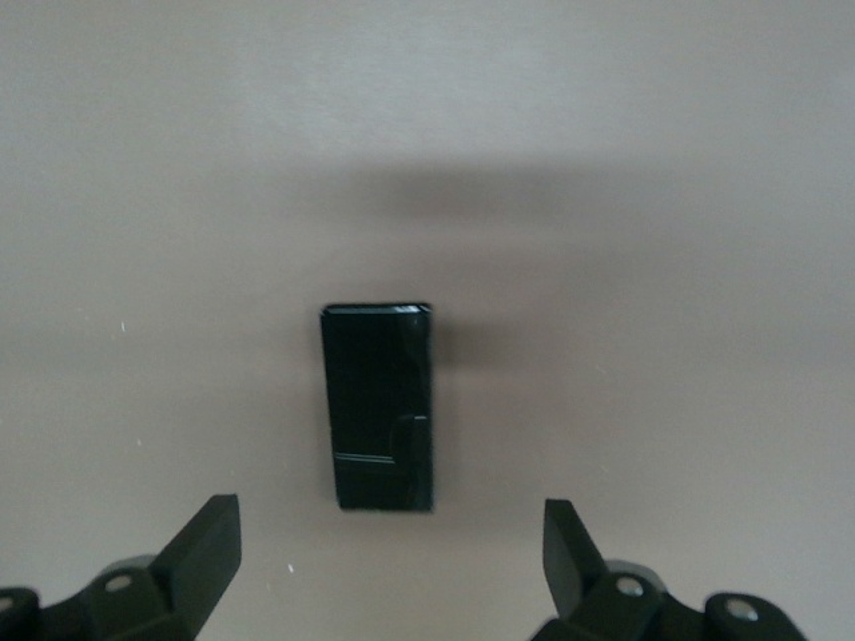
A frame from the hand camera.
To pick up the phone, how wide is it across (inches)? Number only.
2.7
